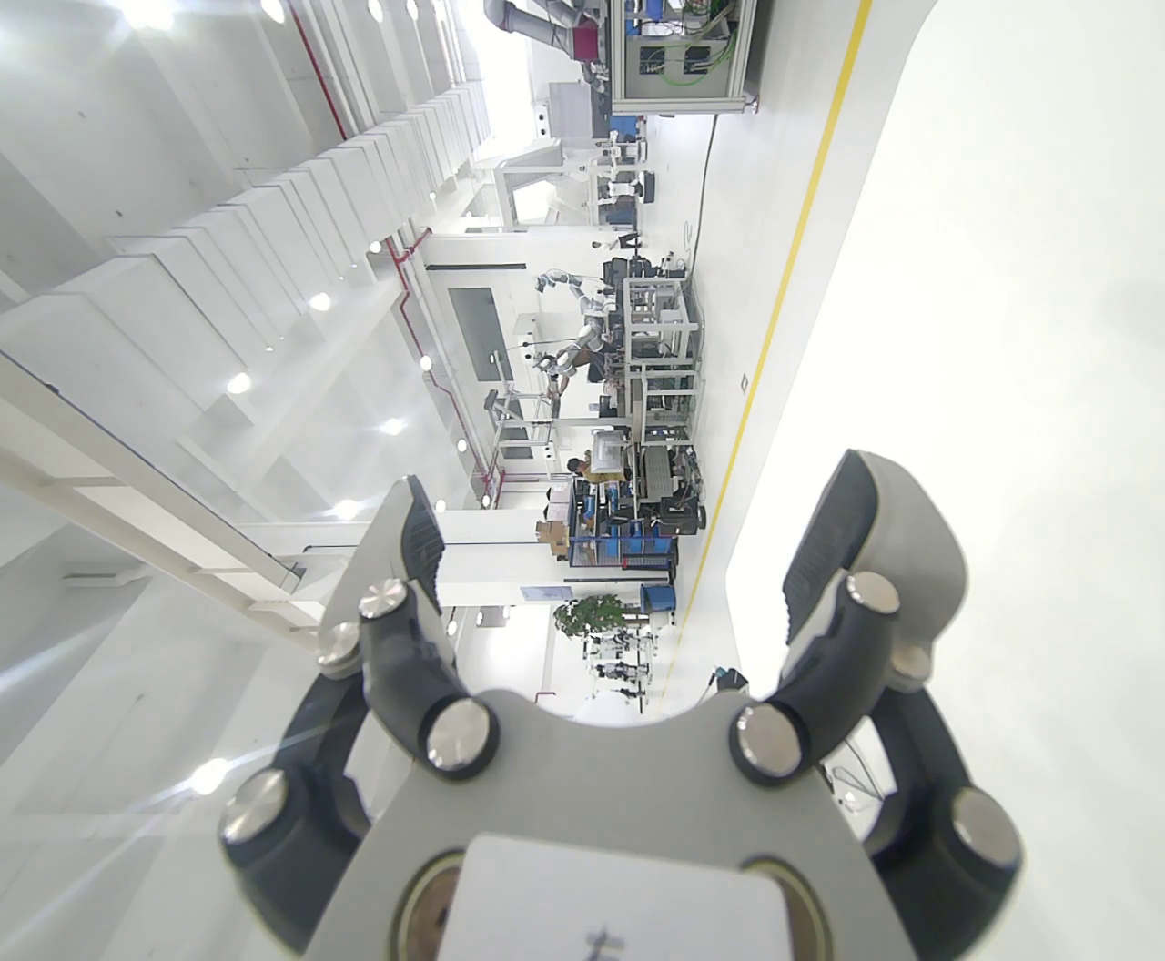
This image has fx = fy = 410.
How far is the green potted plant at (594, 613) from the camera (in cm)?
637.0
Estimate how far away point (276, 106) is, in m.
4.116
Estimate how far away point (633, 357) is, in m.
4.550
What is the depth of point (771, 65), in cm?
235.5
